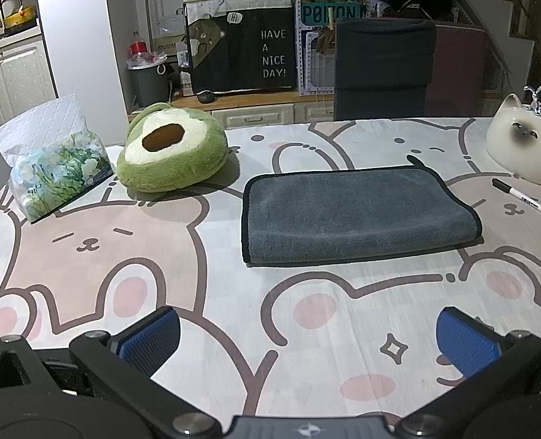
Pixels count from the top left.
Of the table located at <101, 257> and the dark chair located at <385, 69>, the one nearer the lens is the table.
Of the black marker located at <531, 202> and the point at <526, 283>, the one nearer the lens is the point at <526, 283>.
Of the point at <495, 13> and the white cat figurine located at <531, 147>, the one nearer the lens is the white cat figurine located at <531, 147>.
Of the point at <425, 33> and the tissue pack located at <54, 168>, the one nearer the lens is the tissue pack located at <54, 168>.
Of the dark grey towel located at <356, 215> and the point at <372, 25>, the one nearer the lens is the dark grey towel located at <356, 215>.
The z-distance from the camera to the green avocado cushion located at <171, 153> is 21.2in.
